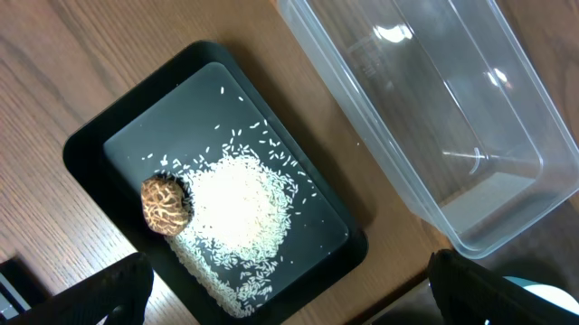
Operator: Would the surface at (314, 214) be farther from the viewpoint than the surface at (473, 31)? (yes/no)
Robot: yes
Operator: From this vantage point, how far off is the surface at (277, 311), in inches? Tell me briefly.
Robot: It's about 12.8 inches away.
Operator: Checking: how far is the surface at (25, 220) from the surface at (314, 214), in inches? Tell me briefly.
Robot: The distance is about 12.3 inches.
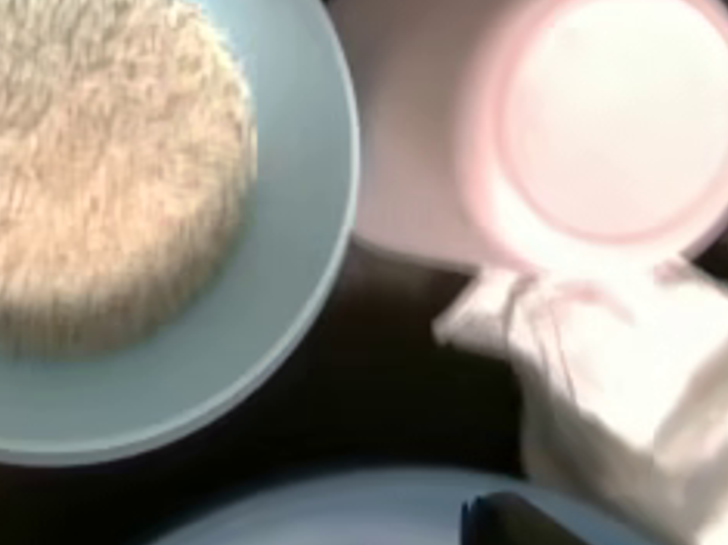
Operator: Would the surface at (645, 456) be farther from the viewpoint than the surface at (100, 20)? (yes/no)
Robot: yes
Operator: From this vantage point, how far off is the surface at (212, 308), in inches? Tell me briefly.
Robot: It's about 9.2 inches away.
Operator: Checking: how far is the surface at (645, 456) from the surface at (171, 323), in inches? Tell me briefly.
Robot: The distance is about 4.8 inches.
